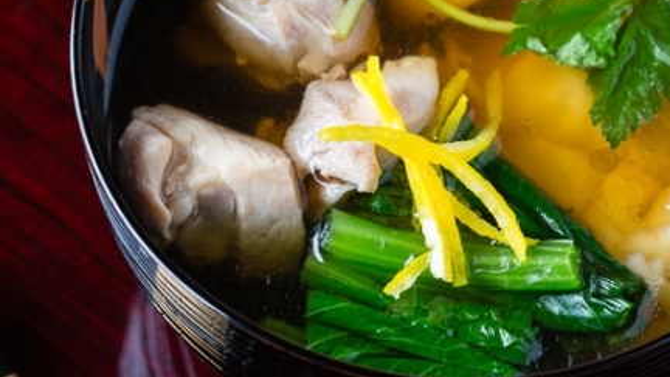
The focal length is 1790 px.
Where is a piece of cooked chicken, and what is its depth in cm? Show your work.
Pixel: (213, 191)
Opposite edges: (124, 131), (303, 253)
Apparent size = sqrt((303 - 124)**2 + (253 - 131)**2) = 217 px
Physical size ~ 3.3 cm
Distance from the camera = focal length * physical size / apparent size = 1790 * 3.3 / 217 = 27.2 cm
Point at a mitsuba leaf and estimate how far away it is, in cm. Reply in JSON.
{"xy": [649, 65], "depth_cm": 28.8}
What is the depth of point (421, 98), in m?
0.280
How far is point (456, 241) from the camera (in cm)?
26.0
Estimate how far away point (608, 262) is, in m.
0.269
